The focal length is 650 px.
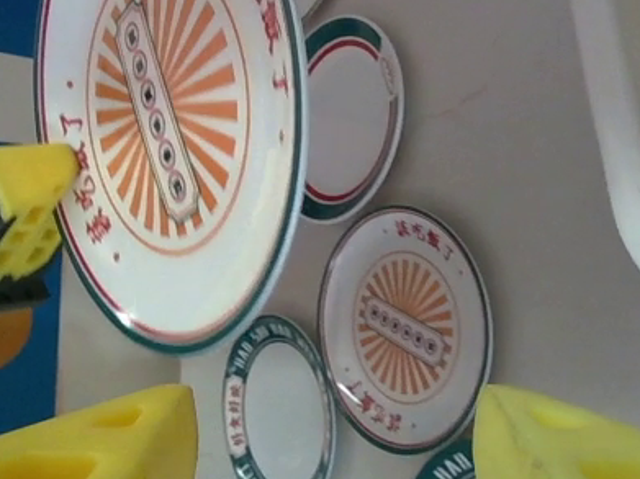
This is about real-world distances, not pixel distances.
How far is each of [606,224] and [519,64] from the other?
0.402 feet

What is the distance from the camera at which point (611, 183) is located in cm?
18.2

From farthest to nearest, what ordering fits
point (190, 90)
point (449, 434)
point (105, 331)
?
point (105, 331)
point (449, 434)
point (190, 90)

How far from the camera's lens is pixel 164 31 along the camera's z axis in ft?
0.744

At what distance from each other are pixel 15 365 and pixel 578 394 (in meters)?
0.608

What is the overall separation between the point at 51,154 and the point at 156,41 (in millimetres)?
83

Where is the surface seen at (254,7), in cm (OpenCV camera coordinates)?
(-1.9, -6.8, 18.2)

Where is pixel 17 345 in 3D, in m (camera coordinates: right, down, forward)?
(-0.341, 0.119, 0.736)

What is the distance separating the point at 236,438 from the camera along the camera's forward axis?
656mm

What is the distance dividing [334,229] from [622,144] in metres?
0.391

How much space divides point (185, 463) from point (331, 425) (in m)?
0.463

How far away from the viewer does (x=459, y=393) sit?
0.437 m

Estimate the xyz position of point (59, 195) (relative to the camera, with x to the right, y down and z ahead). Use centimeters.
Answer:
(-11.4, -2.0, 28.3)

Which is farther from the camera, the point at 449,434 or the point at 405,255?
the point at 405,255

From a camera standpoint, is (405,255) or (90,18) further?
(405,255)

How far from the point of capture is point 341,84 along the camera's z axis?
55.8 centimetres

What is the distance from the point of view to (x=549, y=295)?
39.5cm

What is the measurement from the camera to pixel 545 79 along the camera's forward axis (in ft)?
1.312

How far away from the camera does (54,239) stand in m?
0.304

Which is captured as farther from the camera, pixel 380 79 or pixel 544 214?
pixel 380 79

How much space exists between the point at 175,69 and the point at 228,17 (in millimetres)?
37

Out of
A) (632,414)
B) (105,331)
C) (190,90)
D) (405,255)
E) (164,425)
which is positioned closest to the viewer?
(164,425)

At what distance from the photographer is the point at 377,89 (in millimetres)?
520
